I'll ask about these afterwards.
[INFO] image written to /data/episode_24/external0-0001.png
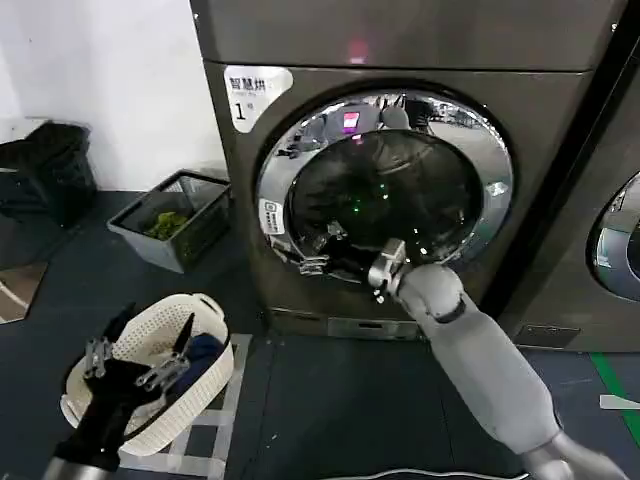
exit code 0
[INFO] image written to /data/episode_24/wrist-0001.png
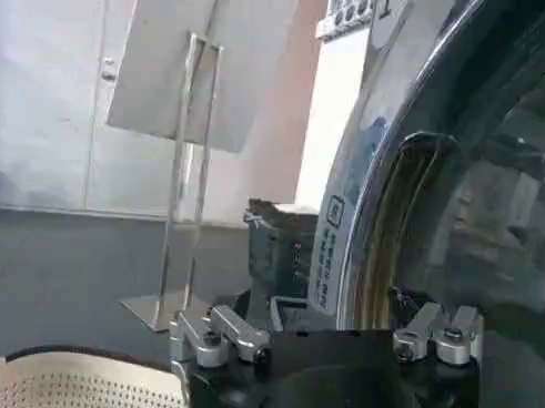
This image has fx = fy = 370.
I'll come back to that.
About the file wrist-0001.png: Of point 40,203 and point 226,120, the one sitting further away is point 40,203.
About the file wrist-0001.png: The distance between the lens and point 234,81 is 140 cm.
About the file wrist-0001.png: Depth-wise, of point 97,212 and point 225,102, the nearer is point 225,102.
